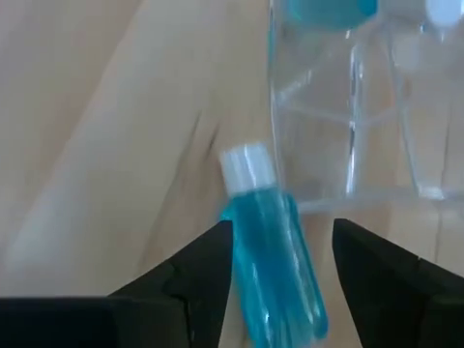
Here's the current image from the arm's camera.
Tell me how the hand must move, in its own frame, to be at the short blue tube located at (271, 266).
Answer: 0.2 in to the left / 1.1 in down / 0.7 in forward
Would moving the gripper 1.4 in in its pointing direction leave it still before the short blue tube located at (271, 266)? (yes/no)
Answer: no
